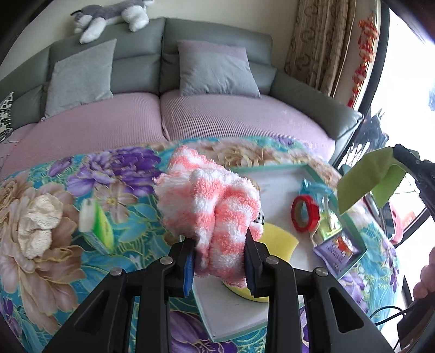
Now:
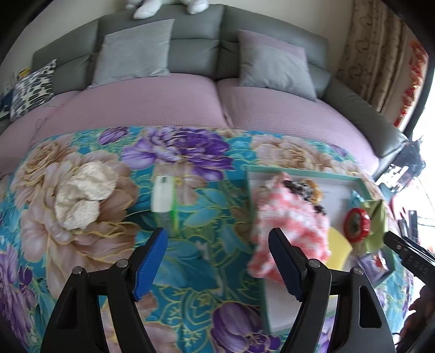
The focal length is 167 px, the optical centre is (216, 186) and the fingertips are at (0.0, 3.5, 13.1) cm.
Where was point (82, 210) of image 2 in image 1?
[37, 239]
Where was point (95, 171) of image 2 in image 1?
[45, 203]
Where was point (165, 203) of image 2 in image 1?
[89, 223]
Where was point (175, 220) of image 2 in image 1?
[105, 238]
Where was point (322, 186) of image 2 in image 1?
[261, 180]
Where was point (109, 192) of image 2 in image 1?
[57, 221]
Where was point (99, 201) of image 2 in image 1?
[50, 229]
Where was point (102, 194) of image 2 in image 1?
[51, 223]
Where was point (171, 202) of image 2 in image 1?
[93, 221]
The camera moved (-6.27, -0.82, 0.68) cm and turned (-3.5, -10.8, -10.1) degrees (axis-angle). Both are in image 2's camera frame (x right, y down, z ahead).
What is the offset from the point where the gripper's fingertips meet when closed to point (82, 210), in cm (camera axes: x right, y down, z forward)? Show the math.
In image 1: (37, 239)
Lens distortion: too large to triangulate
Depth ≈ 16.1 cm
Right of the camera ≈ -17.3 cm
Down from the camera ≈ 3.0 cm
Offset = (right, down, depth) − fingertips = (-17.3, 3.0, 16.1) − (0.0, 3.5, 13.1) = (-17.3, -0.5, 3.0) cm
Between the fingers? no
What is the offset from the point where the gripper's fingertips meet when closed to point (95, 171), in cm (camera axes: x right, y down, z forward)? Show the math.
In image 1: (45, 203)
Lens distortion: too large to triangulate
Depth ≈ 19.7 cm
Right of the camera ≈ -17.9 cm
Down from the camera ≈ -2.3 cm
Offset = (right, down, depth) − fingertips = (-17.9, -2.3, 19.7) − (0.0, 3.5, 13.1) = (-17.9, -5.8, 6.6) cm
Between the fingers? no
